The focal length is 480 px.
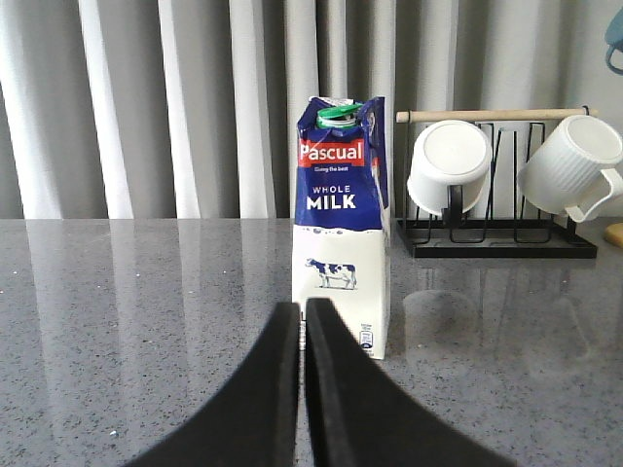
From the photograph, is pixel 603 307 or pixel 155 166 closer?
pixel 603 307

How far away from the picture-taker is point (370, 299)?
0.36m

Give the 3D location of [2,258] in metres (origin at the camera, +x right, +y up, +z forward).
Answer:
(-0.401, -0.060, 0.624)

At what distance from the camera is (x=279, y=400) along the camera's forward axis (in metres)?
0.07

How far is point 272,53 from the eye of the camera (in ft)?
2.47

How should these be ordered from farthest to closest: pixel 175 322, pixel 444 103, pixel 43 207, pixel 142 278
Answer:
pixel 43 207, pixel 444 103, pixel 142 278, pixel 175 322

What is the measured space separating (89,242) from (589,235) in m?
0.71

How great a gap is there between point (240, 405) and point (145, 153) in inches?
30.67

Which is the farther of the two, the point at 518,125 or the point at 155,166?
the point at 155,166

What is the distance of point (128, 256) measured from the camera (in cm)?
62.0

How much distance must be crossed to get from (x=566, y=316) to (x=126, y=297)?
17.04 inches

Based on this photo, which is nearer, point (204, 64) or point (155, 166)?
point (204, 64)

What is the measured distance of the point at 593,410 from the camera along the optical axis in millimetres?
318

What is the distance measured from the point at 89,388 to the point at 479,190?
45.4 cm

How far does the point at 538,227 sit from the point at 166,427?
574 mm

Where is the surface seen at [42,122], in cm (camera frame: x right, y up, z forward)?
(-43.0, 14.4, 76.9)

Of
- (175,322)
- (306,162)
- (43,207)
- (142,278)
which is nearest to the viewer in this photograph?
(306,162)

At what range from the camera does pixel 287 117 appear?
782 millimetres

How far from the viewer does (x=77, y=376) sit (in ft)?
1.20

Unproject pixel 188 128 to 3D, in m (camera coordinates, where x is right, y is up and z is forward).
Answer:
(-0.194, 0.131, 0.752)

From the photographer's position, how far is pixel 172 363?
1.240 ft

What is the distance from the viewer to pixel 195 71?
29.19 inches

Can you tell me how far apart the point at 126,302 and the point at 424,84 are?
0.53 m
